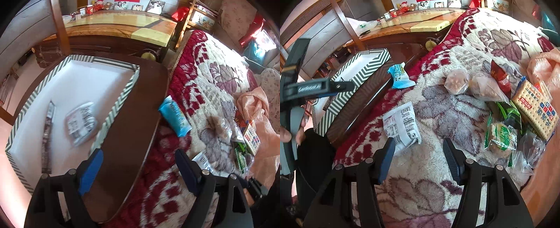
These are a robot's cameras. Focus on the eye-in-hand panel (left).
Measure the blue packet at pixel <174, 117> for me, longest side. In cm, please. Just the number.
8.0
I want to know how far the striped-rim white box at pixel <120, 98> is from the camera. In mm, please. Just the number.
175
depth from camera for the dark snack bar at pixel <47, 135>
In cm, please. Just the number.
14.2
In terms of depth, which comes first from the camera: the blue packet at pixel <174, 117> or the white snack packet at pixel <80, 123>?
white snack packet
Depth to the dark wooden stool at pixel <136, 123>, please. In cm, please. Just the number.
19.7
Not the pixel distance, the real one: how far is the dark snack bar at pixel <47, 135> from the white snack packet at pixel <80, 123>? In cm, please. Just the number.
7.6
